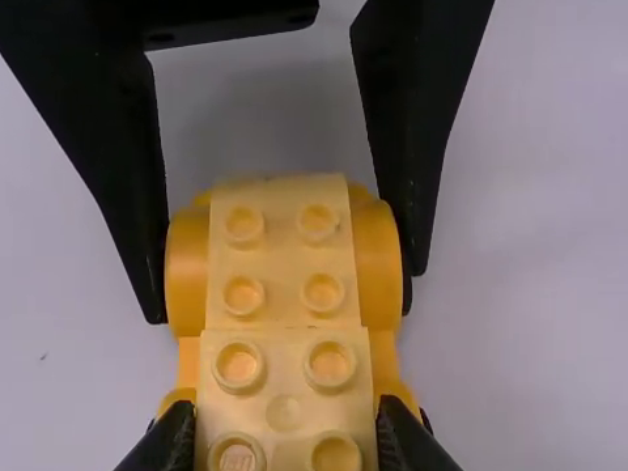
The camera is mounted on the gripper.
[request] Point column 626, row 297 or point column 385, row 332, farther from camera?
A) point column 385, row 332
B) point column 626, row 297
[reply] B
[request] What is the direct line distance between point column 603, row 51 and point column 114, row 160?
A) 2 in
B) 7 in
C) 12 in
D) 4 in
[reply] B
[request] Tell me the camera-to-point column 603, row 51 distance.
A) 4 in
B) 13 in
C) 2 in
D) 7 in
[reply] D
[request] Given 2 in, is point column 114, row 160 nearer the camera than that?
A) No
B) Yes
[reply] A
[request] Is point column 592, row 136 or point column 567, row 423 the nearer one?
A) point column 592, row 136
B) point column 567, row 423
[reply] B
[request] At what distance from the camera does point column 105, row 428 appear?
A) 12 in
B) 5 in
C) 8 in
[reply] B
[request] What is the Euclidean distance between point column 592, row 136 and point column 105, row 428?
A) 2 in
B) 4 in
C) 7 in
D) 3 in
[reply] C
